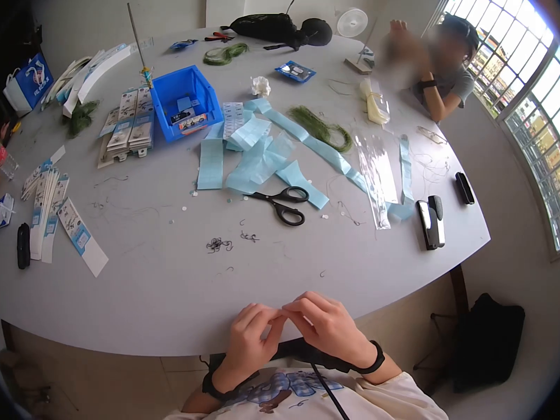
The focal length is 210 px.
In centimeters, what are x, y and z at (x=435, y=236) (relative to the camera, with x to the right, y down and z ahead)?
(34.8, 5.9, 38.2)

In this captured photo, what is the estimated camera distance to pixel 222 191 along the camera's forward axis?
1.218 ft

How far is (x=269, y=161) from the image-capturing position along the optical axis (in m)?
0.407

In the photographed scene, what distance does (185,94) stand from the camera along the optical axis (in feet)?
1.474

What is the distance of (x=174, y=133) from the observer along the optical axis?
35.9 centimetres

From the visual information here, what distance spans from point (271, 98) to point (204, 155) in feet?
0.863

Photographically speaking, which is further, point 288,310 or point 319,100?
point 319,100

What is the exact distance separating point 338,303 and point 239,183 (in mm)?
250

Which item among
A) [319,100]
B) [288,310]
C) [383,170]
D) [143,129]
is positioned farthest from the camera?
[319,100]

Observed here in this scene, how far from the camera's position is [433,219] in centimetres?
39.4

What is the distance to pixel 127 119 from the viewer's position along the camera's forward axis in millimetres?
378

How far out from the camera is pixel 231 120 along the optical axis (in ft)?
1.413

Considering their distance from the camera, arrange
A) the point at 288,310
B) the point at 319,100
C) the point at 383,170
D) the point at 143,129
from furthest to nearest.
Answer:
the point at 319,100
the point at 383,170
the point at 143,129
the point at 288,310

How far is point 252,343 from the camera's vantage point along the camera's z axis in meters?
0.226

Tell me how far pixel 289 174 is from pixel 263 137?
0.093 metres

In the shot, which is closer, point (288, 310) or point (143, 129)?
point (288, 310)

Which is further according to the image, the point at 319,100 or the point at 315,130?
the point at 319,100

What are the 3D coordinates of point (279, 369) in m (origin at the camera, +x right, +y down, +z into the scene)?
(0.001, 0.304, 0.326)

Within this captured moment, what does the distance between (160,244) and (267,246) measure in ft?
0.593

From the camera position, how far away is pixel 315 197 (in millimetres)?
398

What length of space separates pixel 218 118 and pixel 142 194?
21.3 centimetres

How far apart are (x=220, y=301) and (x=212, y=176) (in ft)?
0.719

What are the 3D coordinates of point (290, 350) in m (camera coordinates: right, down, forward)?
(0.025, 0.321, 0.412)
